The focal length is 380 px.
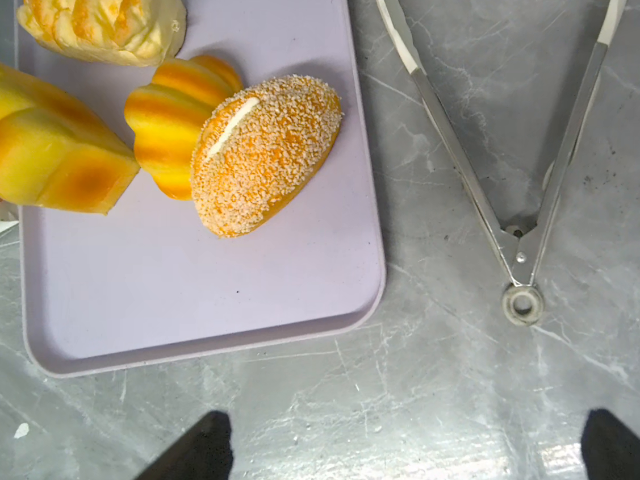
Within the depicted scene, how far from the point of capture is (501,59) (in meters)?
0.224

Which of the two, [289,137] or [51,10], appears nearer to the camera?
[289,137]

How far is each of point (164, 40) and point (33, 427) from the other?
0.916 feet

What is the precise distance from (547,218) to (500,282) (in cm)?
4.7

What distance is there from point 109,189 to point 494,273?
0.271 metres

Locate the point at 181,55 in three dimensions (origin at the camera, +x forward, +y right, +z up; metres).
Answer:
(0.310, -0.100, 0.131)

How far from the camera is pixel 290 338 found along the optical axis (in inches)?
10.03

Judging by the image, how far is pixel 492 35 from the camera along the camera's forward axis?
0.742 ft

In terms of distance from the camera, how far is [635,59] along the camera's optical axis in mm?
193

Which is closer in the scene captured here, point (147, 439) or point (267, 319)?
point (267, 319)

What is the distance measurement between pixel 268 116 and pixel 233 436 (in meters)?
0.198

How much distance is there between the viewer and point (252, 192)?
9.03 inches

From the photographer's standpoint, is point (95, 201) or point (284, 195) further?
point (95, 201)

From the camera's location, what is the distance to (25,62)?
36.1 cm

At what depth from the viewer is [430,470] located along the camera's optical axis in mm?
232

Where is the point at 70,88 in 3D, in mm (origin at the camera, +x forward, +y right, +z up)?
(345, -190, 114)

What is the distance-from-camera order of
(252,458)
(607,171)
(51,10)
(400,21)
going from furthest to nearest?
(51,10), (252,458), (400,21), (607,171)

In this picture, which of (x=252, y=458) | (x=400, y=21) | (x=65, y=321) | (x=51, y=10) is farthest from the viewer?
(x=65, y=321)

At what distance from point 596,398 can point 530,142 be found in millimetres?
147

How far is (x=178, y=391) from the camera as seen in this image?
0.299 metres

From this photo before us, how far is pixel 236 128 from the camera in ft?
0.750

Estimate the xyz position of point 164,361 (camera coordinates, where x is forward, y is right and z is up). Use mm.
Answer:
(289, -98, -74)

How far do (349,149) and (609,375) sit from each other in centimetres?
20.4
